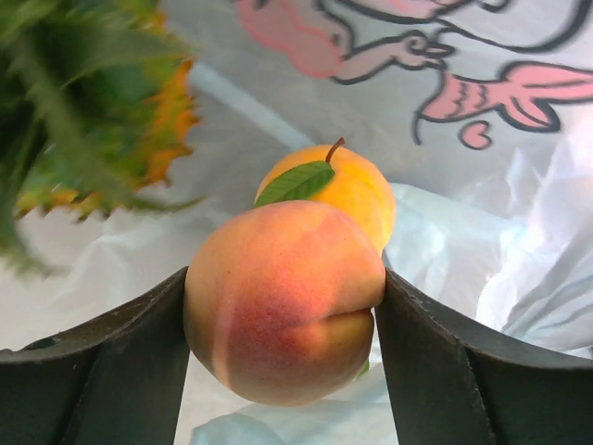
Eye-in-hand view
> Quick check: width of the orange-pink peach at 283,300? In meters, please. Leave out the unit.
0.058
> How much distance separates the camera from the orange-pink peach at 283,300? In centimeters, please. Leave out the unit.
9.7
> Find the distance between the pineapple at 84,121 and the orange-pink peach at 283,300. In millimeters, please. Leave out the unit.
83
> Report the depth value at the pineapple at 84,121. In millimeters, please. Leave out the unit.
113
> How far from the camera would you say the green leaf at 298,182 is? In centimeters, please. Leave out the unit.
16.2
